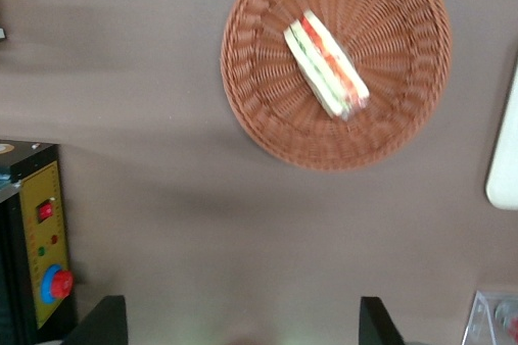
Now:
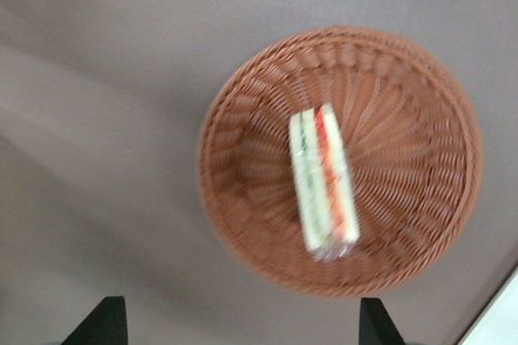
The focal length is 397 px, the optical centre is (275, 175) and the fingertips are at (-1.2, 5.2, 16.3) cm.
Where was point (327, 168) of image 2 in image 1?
[326, 55]
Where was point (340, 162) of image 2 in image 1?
[335, 47]
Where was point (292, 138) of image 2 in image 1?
[291, 47]
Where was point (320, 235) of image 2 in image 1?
[339, 101]
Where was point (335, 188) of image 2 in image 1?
[338, 64]
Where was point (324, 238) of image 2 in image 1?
[343, 102]
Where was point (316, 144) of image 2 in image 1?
[311, 42]
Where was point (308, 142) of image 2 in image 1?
[304, 44]
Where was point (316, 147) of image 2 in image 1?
[312, 44]
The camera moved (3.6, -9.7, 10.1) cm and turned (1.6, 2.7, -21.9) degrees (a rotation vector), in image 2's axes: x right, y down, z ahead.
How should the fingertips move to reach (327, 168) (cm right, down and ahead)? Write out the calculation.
Same point in image 1: (326, 55)
Lens distortion: small
With the camera's turn undone = (326, 55) rotated by (-1.6, -2.7, 21.9) degrees = (346, 91)
Shift in y = 91 - 168 = -77 px
Pixels from centre = 91 - 175 = -84 px
Depth = (focal length · move down - pixels from centre · move ahead) / shift = (397 · (-9.7) - (-84) · 10.1) / (-77) = (-3850.9 - (-848.4)) / (-77) = -3002.5 / (-77) = 39.0 cm
Right of the camera = (x - centre x) · depth / focal length = (327 - 275) · 39.0 / 397 = 5.1 cm
Down from the camera = (y - centre y) · depth / focal length = (168 - 175) · 39.0 / 397 = -0.7 cm
From the fingertips = (right, down, depth) - fingertips = (5.1, -0.7, 39.0) - (-1.2, 5.2, 16.3) = (6.3, -5.9, 22.7) cm
Between the fingers? no
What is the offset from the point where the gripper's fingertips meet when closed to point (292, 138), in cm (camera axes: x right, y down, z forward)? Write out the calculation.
Same point in image 1: (291, 47)
Lens distortion: small
With the camera's turn undone = (291, 47) rotated by (-1.6, -2.7, 21.9) degrees = (317, 71)
Shift in y = 71 - 138 = -67 px
Pixels from centre = 71 - 175 = -104 px
Depth = (focal length · move down - pixels from centre · move ahead) / shift = (397 · (-9.7) - (-104) · 10.1) / (-67) = (-3850.9 - (-1050.4)) / (-67) = -2800.5 / (-67) = 41.8 cm
Right of the camera = (x - centre x) · depth / focal length = (292 - 275) · 41.8 / 397 = 1.8 cm
Down from the camera = (y - centre y) · depth / focal length = (138 - 175) · 41.8 / 397 = -3.9 cm
From the fingertips = (right, down, depth) - fingertips = (1.8, -3.9, 41.8) - (-1.2, 5.2, 16.3) = (3.0, -9.1, 25.5) cm
Between the fingers? no
